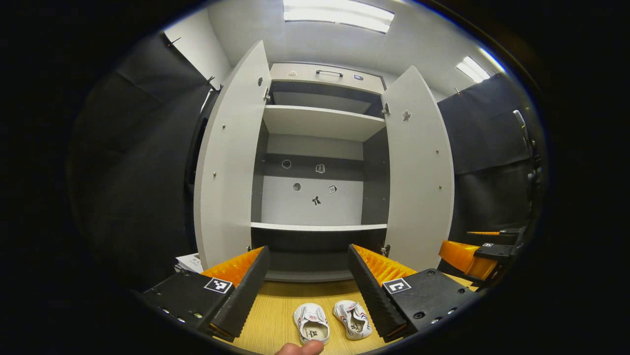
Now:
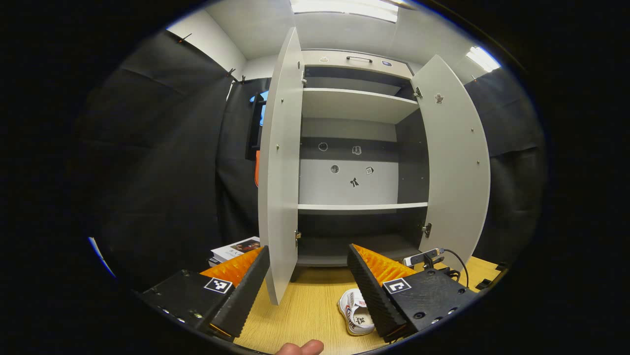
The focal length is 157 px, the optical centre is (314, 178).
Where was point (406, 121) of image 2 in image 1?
[373, 139]
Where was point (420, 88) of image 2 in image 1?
[388, 104]
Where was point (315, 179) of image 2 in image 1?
[276, 196]
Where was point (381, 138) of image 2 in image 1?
[347, 157]
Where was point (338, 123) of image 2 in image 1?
[302, 139]
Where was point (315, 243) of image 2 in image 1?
[277, 259]
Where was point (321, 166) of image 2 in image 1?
[283, 184]
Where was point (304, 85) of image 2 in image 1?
[267, 101]
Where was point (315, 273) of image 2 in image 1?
[274, 287]
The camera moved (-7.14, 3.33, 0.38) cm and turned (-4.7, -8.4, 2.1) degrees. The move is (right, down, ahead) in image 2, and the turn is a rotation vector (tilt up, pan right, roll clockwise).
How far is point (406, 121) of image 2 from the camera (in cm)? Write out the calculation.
Same point in image 1: (373, 139)
Lens distortion: too large to triangulate
Estimated depth ≈ 58.1 cm
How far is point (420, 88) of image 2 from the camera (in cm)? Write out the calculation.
Same point in image 1: (388, 104)
Lens distortion: too large to triangulate
Estimated depth ≈ 40.9 cm
